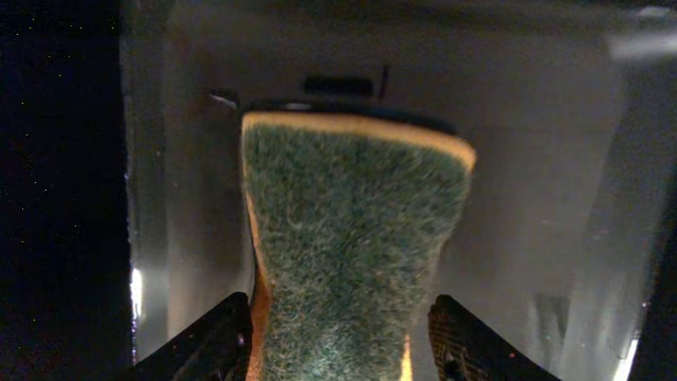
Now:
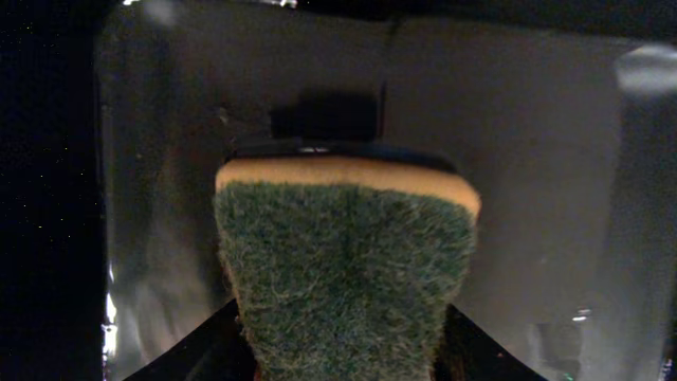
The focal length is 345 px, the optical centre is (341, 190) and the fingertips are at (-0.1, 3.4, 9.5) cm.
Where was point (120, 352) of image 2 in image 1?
[145, 310]
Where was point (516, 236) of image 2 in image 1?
[514, 199]
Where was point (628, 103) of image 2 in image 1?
[624, 71]
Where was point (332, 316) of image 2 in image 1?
[337, 254]
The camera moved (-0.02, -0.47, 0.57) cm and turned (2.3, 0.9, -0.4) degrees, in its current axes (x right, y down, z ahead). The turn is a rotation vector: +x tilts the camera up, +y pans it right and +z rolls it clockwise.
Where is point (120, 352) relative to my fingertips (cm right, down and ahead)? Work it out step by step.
Match in image 1: (145, 310)
Lens distortion: small, but the parallax is too slight for a reliable depth
Depth: about 10.0 cm
Right of the camera = (x - centre x) * depth / focal length = (120 - 341) * 10.0 / 345 = -6.4 cm
Down from the camera = (y - centre y) * depth / focal length = (352 - 190) * 10.0 / 345 = 4.7 cm
From the fingertips = (right, down, depth) - fingertips = (-6.4, 4.7, 10.0) - (-0.1, 3.4, 9.5) = (-6.3, 1.3, 0.5) cm
Between the fingers? no
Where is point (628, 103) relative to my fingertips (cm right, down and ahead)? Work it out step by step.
Match in image 1: (624, 71)
Lens distortion: small
With the camera's turn undone = (624, 71) rotated by (-2.3, -0.9, 0.4) degrees = (612, 90)
Shift in x = 612 - 628 = -16 px
Pixels from centre = 612 - 341 = 271 px
Depth = (focal length * move right - pixels from centre * move ahead) / shift = (345 * (-0.02) - 271 * 0.57) / (-16) = (-6.9 - 154.47) / (-16) = -161.37 / (-16) = 10.1 cm
Right of the camera: about 8.6 cm
Down from the camera: about -2.6 cm
From the fingertips = (right, down, depth) - fingertips = (8.6, -2.6, 10.1) - (-0.1, 3.4, 9.5) = (8.7, -6.0, 0.6) cm
Between the fingers? no
